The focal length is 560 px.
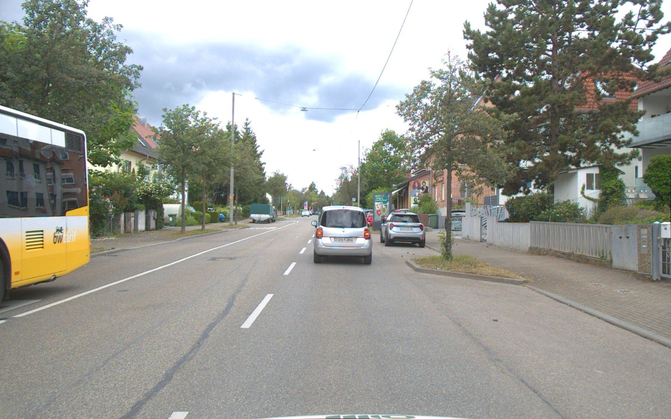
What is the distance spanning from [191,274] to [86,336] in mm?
6558

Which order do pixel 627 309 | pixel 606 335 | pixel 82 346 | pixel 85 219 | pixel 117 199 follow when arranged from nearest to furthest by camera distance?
pixel 82 346 → pixel 606 335 → pixel 627 309 → pixel 85 219 → pixel 117 199

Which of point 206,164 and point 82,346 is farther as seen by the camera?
point 206,164

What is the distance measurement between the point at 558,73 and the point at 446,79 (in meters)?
8.27

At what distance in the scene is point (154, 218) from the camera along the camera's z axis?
34265 mm

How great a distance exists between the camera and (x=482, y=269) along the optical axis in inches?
541

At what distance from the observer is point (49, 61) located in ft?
46.5

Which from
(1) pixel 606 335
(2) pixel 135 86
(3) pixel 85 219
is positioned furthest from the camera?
(2) pixel 135 86

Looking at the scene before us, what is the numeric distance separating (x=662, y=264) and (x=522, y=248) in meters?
8.54

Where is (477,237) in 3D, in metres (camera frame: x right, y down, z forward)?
(6.46, 1.43, 26.64)

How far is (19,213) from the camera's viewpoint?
31.6 feet

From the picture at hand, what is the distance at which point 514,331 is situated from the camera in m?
7.53

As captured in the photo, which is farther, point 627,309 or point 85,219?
point 85,219

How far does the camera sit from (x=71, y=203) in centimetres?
1007

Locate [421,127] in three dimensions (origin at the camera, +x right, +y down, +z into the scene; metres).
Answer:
(2.31, -2.13, 16.11)

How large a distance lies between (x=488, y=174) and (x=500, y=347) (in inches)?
334

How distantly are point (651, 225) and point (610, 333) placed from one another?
6130mm

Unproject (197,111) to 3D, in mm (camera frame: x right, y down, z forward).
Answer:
(-7732, -4876, 30449)

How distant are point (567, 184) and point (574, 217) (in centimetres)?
167

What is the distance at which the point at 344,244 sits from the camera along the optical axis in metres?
15.1

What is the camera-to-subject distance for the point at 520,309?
921cm

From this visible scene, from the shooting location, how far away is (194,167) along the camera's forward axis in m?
29.6

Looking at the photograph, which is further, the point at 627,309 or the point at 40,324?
the point at 627,309
